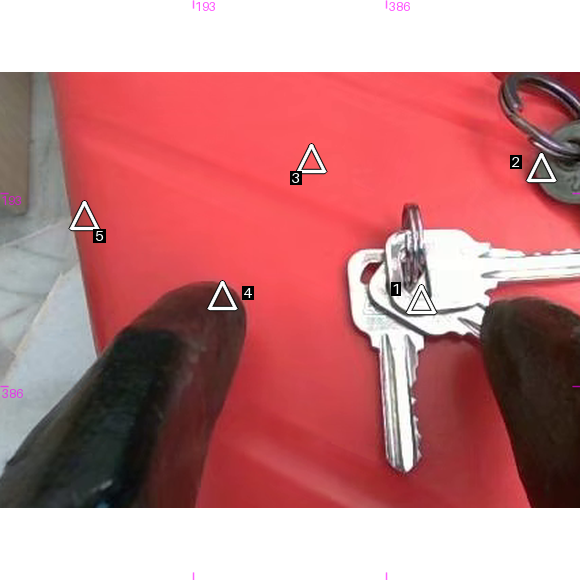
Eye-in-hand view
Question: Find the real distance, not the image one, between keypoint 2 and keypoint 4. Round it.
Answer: 8 cm

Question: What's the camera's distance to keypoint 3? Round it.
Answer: 13 cm

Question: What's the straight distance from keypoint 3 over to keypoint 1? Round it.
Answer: 4 cm

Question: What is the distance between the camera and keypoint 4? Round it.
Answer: 11 cm

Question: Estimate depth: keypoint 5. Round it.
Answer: 13 cm

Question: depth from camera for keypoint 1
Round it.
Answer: 11 cm

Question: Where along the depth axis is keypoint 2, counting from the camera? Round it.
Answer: 12 cm

